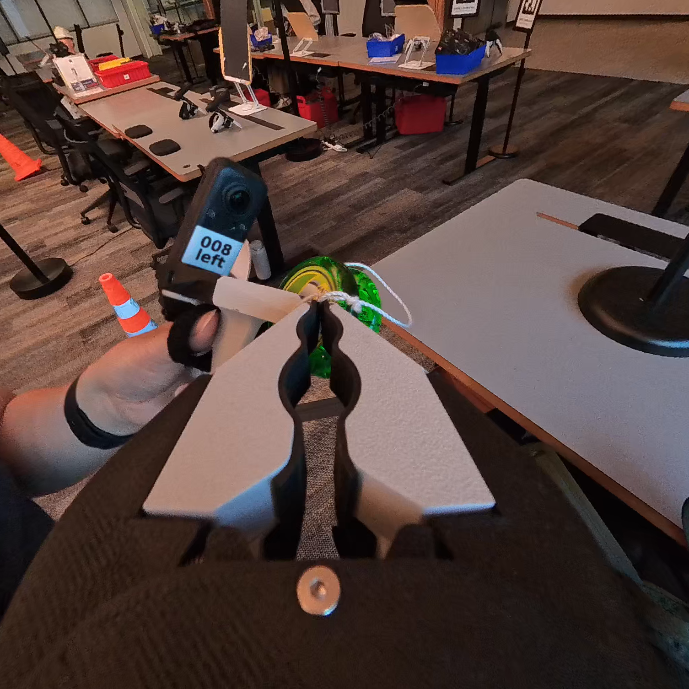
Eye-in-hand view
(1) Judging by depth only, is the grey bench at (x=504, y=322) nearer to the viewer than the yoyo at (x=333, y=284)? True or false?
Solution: False
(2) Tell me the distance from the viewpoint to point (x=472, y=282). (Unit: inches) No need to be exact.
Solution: 35 in
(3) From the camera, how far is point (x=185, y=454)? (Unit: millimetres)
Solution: 73 mm
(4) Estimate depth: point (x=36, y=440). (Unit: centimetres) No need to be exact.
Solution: 31 cm
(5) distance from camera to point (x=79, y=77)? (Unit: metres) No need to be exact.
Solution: 3.15 m
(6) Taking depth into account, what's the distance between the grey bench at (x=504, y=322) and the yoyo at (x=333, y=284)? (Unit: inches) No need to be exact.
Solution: 29 in
